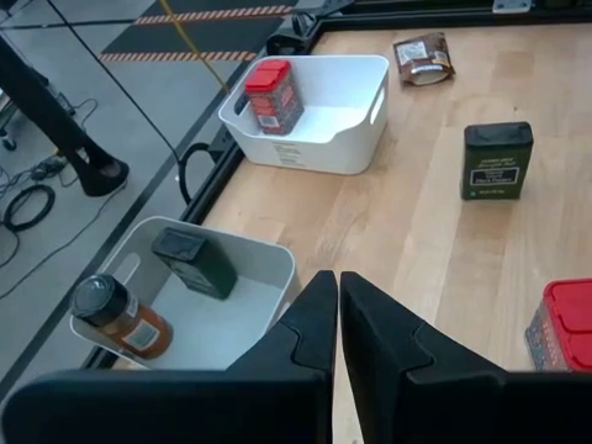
1. Guess how far the red tin @ (271,95) is from the lens. Report lengths in centimeters. Number only.
51.8
2. Tell me which of the spot at (16,222) and the spot at (91,327) sits nearer to the lens.
spot at (91,327)
3. Compute the depth of the spot at (389,127) in camera coordinates. Report lengths in centimeters. Number only.
53.3
4. How far into the scene is the spot at (469,234), counting from the camera? Report lengths in centimeters. Number only.
40.6
